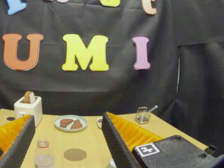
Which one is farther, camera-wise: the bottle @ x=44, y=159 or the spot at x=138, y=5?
The spot at x=138, y=5 lies farther out.
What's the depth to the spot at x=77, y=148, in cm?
It's 55.1cm away.
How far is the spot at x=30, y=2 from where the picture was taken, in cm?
It's roughly 74.4cm from the lens.
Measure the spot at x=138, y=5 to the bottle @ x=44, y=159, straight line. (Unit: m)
That's roughly 1.342m.
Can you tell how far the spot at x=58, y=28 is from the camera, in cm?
I'd say 85.7cm.
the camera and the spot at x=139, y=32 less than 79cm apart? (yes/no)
no
